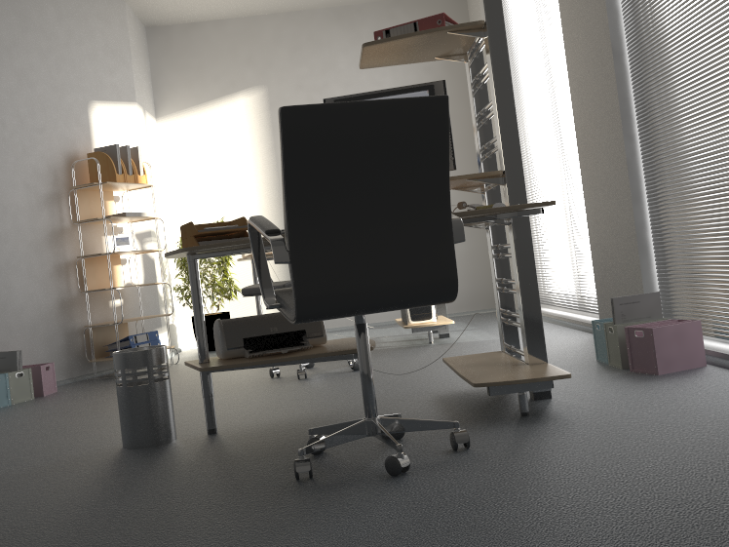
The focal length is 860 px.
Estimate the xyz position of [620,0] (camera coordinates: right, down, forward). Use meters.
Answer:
(1.32, -1.40, 4.41)

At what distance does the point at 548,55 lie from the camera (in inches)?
230

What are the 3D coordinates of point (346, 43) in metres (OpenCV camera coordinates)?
(-0.17, -2.14, 7.95)

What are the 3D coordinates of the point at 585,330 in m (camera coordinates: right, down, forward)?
(1.38, 0.35, 5.46)

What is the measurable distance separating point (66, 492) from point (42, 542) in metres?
0.53

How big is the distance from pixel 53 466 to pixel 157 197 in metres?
4.65

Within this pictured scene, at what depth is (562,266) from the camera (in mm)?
6116

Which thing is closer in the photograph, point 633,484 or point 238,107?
point 633,484

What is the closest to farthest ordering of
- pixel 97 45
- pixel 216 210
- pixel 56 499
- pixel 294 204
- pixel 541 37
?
pixel 294 204, pixel 56 499, pixel 541 37, pixel 97 45, pixel 216 210

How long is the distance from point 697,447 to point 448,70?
6.09 meters

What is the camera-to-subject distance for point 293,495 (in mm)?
2357

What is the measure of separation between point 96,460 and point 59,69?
13.3 feet

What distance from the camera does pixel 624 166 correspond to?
176 inches

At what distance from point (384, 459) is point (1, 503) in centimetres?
118

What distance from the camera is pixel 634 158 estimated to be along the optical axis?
4420 mm

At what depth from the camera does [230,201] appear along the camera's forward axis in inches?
312

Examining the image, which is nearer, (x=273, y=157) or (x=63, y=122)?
(x=63, y=122)

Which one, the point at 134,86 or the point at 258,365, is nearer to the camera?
the point at 258,365

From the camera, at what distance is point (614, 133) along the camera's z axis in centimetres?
454

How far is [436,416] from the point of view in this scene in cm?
324

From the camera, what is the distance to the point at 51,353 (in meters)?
5.98

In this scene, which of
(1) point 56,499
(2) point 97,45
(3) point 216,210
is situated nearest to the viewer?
(1) point 56,499

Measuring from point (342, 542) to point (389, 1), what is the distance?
681 cm
